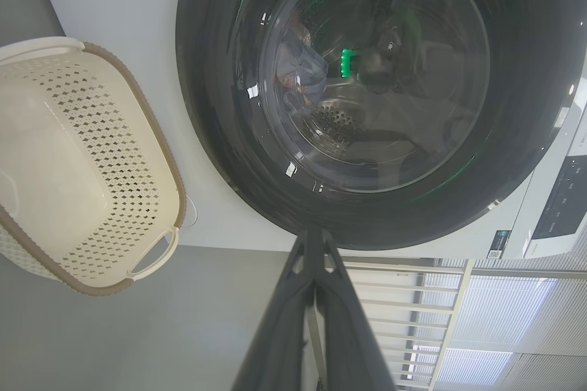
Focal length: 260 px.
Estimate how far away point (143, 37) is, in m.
0.34
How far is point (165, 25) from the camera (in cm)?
33.1
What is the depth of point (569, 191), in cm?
36.6
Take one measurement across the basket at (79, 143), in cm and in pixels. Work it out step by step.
Real span ~ 29.0 cm
Edges: (79, 42), (79, 291)
Apparent span = 291 - 42 = 249 px
